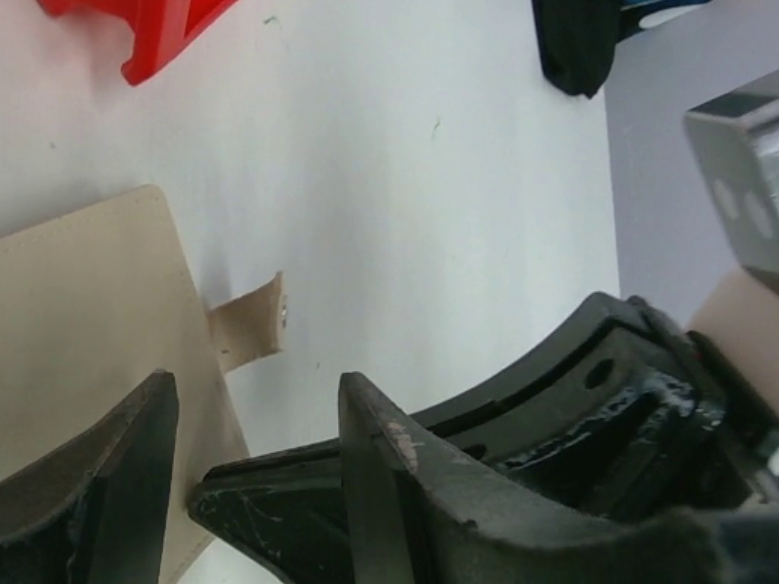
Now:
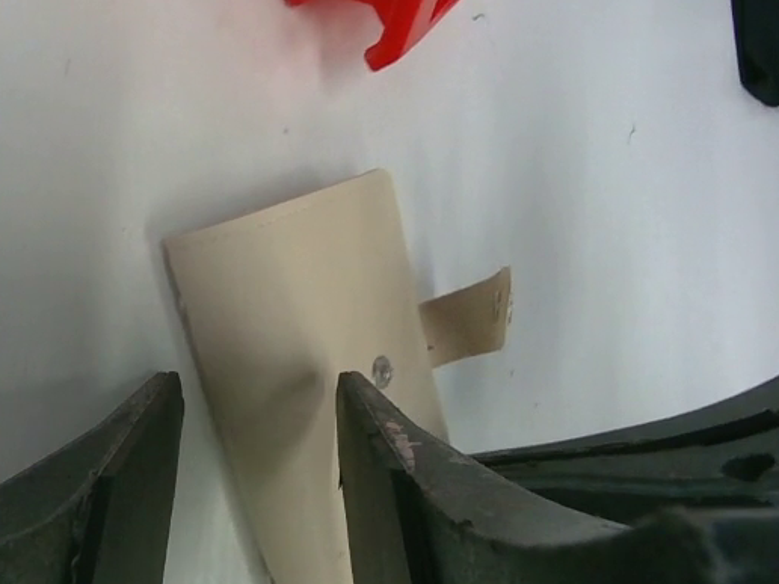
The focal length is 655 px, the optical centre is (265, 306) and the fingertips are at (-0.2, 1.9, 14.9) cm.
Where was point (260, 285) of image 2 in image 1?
[14, 313]
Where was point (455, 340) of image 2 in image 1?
[249, 342]
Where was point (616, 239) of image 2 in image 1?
[422, 231]
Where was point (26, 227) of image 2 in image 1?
out of view
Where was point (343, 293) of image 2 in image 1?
[111, 312]
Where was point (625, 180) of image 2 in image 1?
[430, 173]
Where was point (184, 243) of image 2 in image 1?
out of view
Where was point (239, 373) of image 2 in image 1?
[1, 394]
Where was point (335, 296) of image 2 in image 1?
[102, 316]
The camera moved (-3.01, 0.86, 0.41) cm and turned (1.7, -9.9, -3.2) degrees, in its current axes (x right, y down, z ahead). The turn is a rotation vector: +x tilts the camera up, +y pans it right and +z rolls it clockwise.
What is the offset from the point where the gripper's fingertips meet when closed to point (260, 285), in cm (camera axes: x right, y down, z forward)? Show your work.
In image 1: (14, 313)
Lens distortion: small
With the camera's turn undone = (14, 313) rotated by (-1.7, 9.9, 3.2) degrees = (136, 321)
Disparity in x = 136 - 260 = -124 px
Pixels from centre = 136 - 265 = -129 px
Depth = (focal length * move right - pixels from centre * move ahead) / disparity = (655 * (-3.01) - (-129) * 0.41) / (-124) = (-1971.55 - (-52.89)) / (-124) = -1918.66 / (-124) = 15.5 cm
Right of the camera = (x - centre x) * depth / focal length = (260 - 265) * 15.5 / 655 = -0.1 cm
Down from the camera = (y - centre y) * depth / focal length = (285 - 306) * 15.5 / 655 = -0.5 cm
From the fingertips = (right, down, depth) - fingertips = (-0.1, -0.5, 15.5) - (-0.2, 1.9, 14.9) = (0.1, -2.4, 0.6) cm
Would the fingertips close on that exact spot? no
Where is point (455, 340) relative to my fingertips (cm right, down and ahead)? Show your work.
In image 1: (249, 342)
Lens distortion: small
With the camera's turn undone = (249, 342) rotated by (-1.7, 9.9, 3.2) degrees = (360, 364)
Disparity in x = 360 - 455 = -95 px
Pixels from centre = 360 - 265 = 95 px
Depth = (focal length * move right - pixels from centre * move ahead) / disparity = (655 * (-3.01) - 95 * 0.41) / (-95) = (-1971.55 - 38.95) / (-95) = -2010.5 / (-95) = 21.2 cm
Right of the camera = (x - centre x) * depth / focal length = (455 - 265) * 21.2 / 655 = 6.1 cm
Down from the camera = (y - centre y) * depth / focal length = (340 - 306) * 21.2 / 655 = 1.1 cm
From the fingertips = (right, down, depth) - fingertips = (6.1, 1.1, 21.2) - (-0.2, 1.9, 14.9) = (6.3, -0.8, 6.3) cm
Would the fingertips close on that exact spot? no
